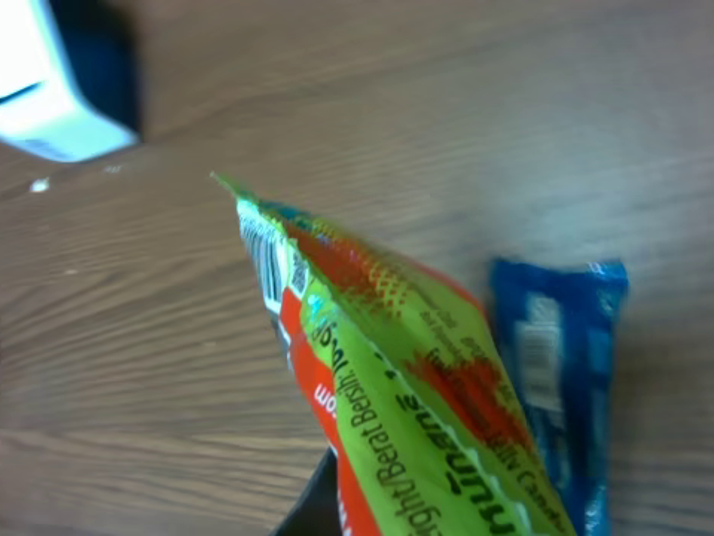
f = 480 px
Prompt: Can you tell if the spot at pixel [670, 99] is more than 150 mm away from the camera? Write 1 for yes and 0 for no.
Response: 1

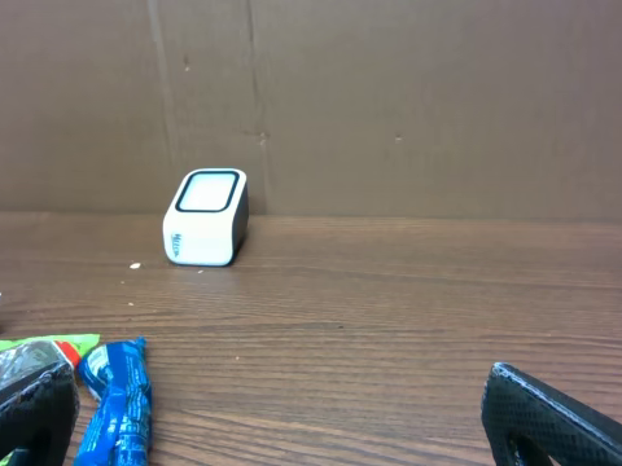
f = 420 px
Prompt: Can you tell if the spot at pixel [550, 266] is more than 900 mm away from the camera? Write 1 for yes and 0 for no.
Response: 0

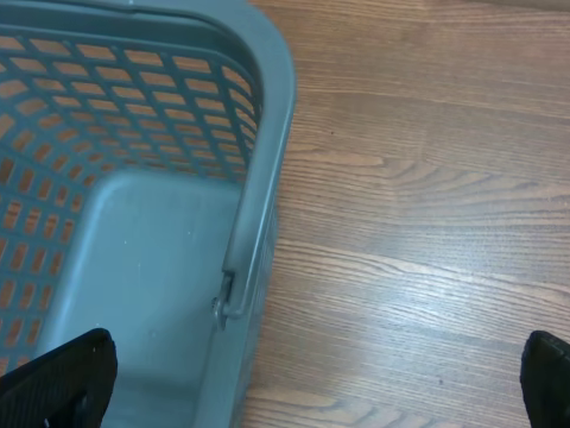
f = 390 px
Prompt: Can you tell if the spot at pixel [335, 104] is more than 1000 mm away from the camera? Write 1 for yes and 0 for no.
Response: 0

